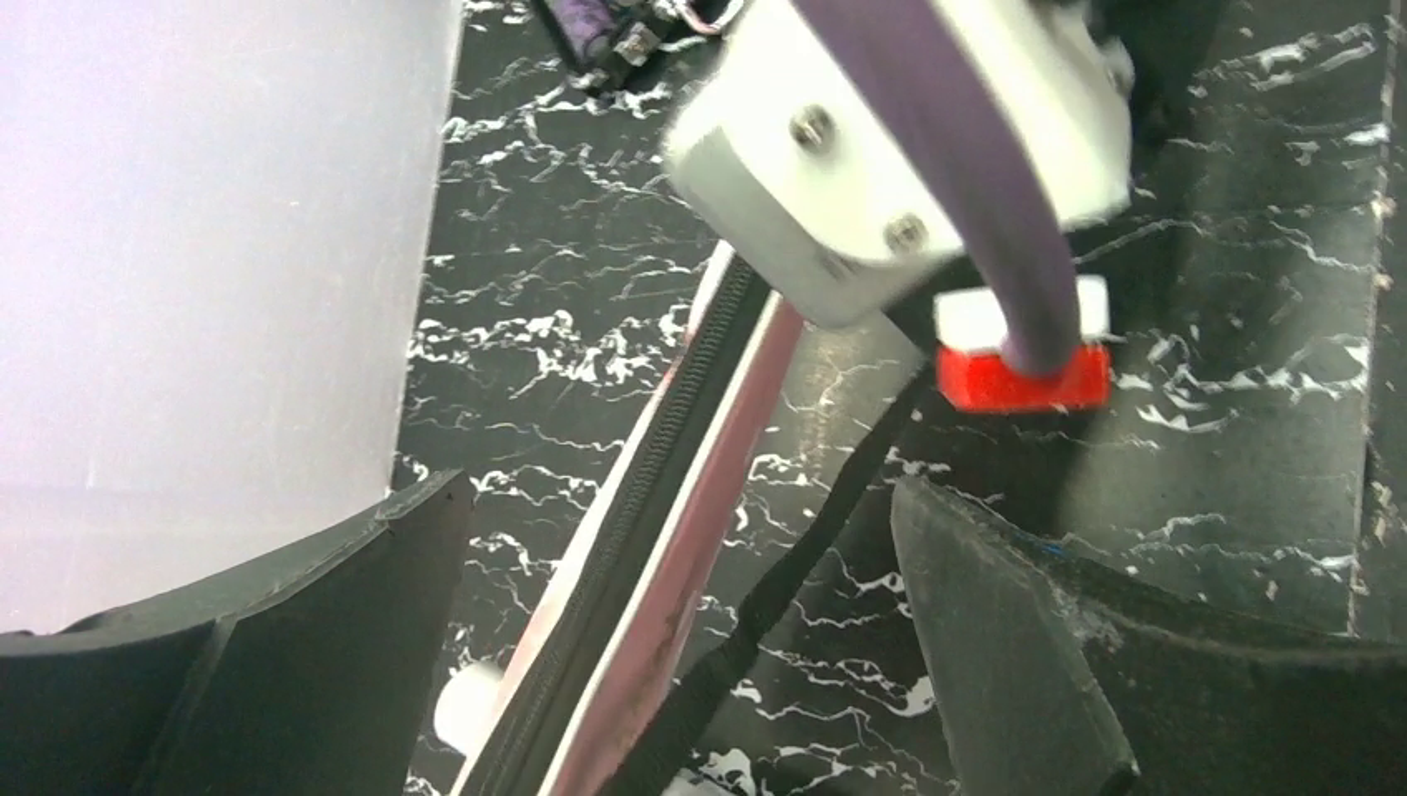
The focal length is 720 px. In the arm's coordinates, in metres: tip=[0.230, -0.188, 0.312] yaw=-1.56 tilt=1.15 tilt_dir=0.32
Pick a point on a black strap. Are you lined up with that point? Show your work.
Black strap: pixel (759, 621)
Going straight down, the gripper lands at: (992, 519)
Gap right in the picture ≈ -0.143 m
Gap up in the picture ≈ -0.061 m
Picture right, in the arm's axes = (cos(yaw), sin(yaw)) = (cos(-1.56), sin(-1.56)) = (0.011, -1.000)
Picture up, in the arm's axes = (-sin(yaw), cos(yaw)) = (1.000, 0.011)
Move = gap right * picture right + gap up * picture up = -0.143 * (0.011, -1.000) + (-0.061) * (1.000, 0.011) = (-0.063, 0.142) m
Goal = tip + move = (0.230, -0.188) + (-0.063, 0.142) = (0.167, -0.046) m
Length of the move = sqrt((-0.063)^2 + 0.142^2) = 0.155 m
Lined up (within 0.02 m)? 0.155 >= 0.02, so no
